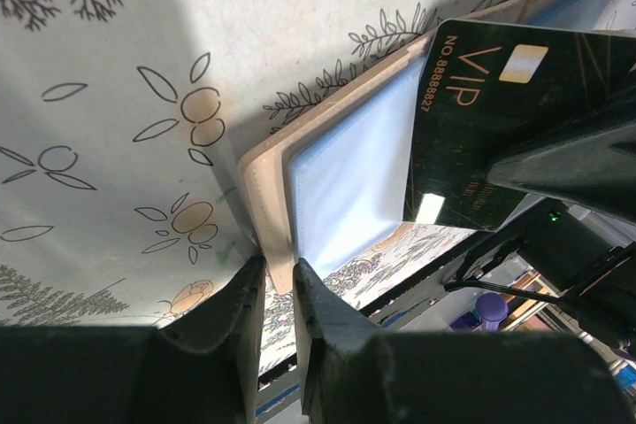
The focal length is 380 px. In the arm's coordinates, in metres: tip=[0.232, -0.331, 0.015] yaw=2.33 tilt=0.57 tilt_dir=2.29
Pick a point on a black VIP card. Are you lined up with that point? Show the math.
Black VIP card: pixel (512, 76)
Spot straight below the gripper: (275, 263)
Offset right in the picture ≈ 0.071 m
Offset up in the picture ≈ 0.068 m
Picture right, in the arm's axes = (cos(yaw), sin(yaw)) = (cos(2.33), sin(2.33)) = (-0.688, 0.725)
Picture up, in the arm's axes = (-sin(yaw), cos(yaw)) = (-0.725, -0.688)
Move = offset right × picture right + offset up × picture up = 0.071 × (-0.688, 0.725) + 0.068 × (-0.725, -0.688) = (-0.098, 0.005) m
Target = tip + move = (0.232, -0.331) + (-0.098, 0.005) = (0.134, -0.326) m
Distance to move = √((-0.098)² + 0.005²) = 0.098 m
Lined up (within 0.02 m)? 0.098 ≥ 0.02, so no
